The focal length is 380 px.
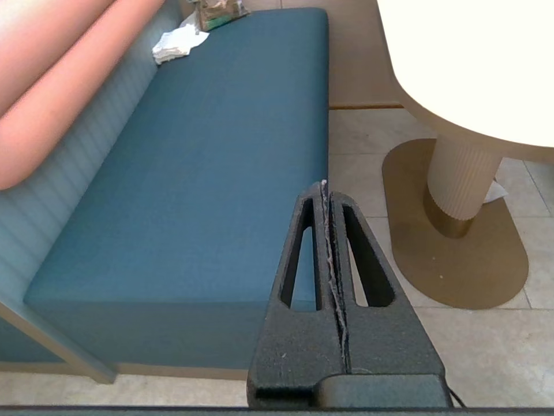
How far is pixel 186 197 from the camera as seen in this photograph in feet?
2.25

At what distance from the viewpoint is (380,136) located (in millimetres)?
1517

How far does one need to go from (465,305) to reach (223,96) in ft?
2.75

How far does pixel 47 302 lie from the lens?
0.58 metres

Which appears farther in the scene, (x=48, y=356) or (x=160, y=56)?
(x=160, y=56)

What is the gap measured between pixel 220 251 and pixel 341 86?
1.22 m

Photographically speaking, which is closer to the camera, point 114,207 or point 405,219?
point 114,207

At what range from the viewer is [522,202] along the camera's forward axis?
1.21 m

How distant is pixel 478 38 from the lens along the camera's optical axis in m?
0.46

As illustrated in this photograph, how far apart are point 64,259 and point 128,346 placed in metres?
0.21

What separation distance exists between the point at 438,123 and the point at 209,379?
0.77 metres

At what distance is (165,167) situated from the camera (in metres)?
0.76

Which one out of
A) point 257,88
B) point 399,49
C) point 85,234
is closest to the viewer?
point 399,49

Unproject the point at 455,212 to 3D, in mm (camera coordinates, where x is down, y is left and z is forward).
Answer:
(15, -517, 1083)

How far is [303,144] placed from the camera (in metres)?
0.75

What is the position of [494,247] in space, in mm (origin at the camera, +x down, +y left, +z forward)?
(119, -649, 1105)

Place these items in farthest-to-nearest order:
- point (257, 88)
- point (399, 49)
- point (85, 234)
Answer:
point (257, 88) → point (85, 234) → point (399, 49)

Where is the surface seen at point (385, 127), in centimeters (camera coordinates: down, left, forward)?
(-33.2, -44.8, 155.3)

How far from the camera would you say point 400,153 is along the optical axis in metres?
1.42

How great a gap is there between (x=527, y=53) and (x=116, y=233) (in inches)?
25.31

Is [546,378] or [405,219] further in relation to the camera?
[405,219]

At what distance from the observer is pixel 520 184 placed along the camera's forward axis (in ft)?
4.16

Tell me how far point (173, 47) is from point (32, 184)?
0.68 m
